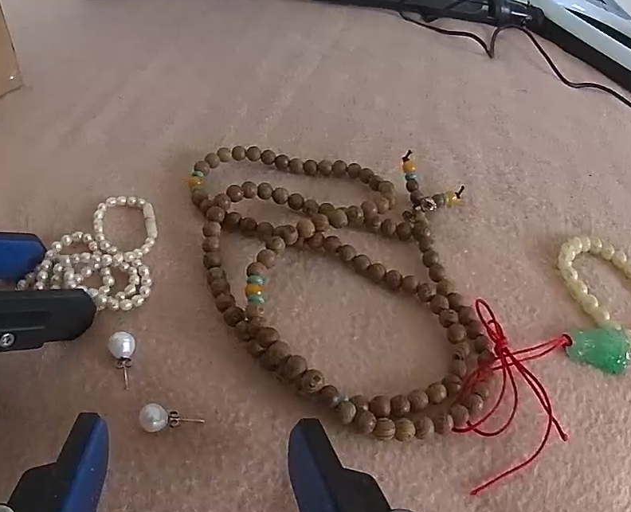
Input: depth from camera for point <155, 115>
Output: 240 millimeters
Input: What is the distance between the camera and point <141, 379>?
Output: 142 millimeters
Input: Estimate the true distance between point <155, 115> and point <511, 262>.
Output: 186 millimeters
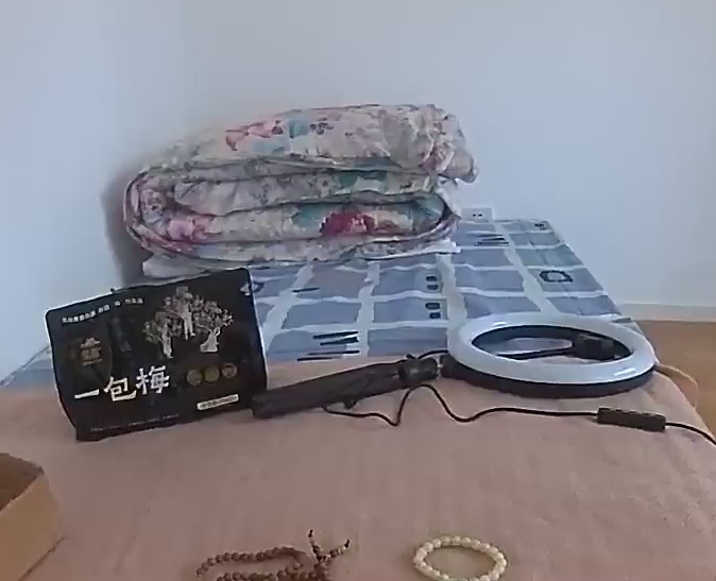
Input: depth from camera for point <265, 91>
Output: 1813 millimeters
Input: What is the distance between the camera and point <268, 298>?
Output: 1172 millimeters
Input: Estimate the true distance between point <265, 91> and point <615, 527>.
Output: 1631 millimeters
